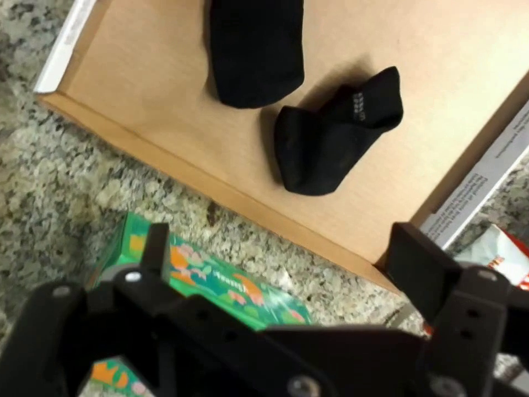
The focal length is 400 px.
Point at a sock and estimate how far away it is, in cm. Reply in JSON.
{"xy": [254, 25], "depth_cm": 33.0}
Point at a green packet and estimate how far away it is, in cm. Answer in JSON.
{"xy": [261, 305], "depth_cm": 38.7}
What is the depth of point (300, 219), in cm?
42.2
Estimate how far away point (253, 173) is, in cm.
39.7
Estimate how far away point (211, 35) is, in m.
0.341
